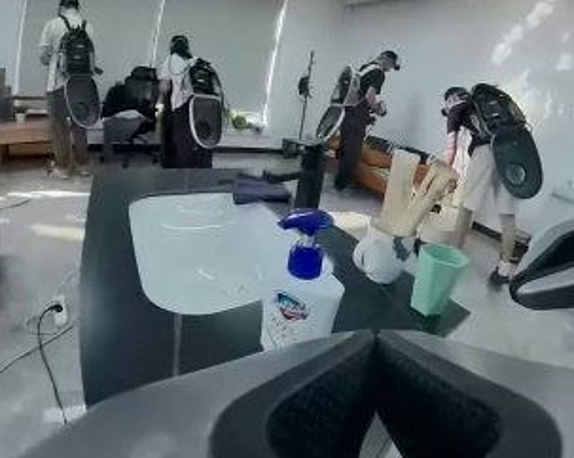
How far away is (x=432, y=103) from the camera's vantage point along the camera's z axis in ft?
9.383

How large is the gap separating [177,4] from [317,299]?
4345 mm

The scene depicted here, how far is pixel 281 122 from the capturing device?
4403 millimetres

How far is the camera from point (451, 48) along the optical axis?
2.492 m

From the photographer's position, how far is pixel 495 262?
2.022 meters

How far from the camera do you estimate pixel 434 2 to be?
2.524 m

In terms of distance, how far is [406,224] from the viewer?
411 millimetres

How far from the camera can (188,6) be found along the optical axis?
3.151m

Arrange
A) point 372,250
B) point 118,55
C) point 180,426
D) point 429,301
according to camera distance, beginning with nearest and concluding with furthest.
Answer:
point 180,426 < point 429,301 < point 372,250 < point 118,55

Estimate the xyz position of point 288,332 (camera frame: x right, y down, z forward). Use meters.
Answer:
(-0.001, 0.094, 0.262)

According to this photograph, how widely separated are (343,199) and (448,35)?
235.0cm

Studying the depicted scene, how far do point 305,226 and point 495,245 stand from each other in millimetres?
2915

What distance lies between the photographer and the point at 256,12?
3499 millimetres

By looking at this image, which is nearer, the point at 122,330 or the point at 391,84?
the point at 122,330

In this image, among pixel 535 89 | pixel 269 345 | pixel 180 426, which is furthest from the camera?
pixel 535 89

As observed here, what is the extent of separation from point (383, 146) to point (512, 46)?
204.7 centimetres

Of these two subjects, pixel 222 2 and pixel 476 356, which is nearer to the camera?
pixel 476 356

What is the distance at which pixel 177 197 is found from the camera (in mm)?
709

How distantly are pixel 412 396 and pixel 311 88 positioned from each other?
188.95 inches

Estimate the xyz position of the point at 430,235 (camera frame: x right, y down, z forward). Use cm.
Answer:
(126.0, 8.3, 231.7)

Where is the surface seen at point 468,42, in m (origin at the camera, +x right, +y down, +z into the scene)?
(1.912, -2.067, 2.294)

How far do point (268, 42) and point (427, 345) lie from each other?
4649 mm
